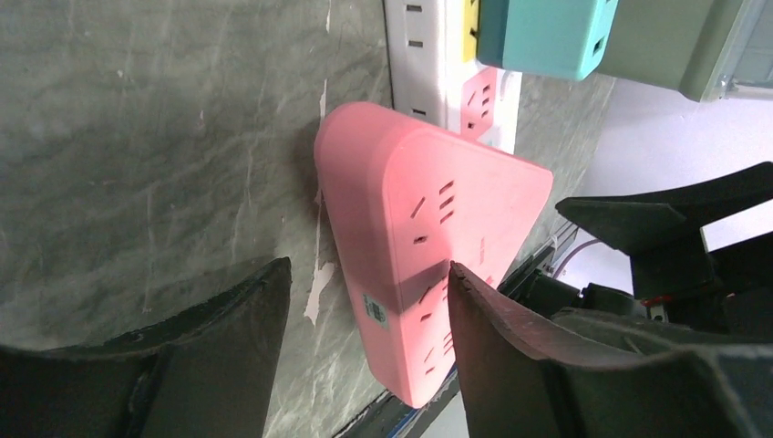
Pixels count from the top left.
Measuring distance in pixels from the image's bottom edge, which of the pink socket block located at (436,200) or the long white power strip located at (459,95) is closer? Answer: the pink socket block
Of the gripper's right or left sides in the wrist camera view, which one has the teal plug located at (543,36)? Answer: right
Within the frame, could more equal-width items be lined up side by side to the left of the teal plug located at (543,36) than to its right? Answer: yes
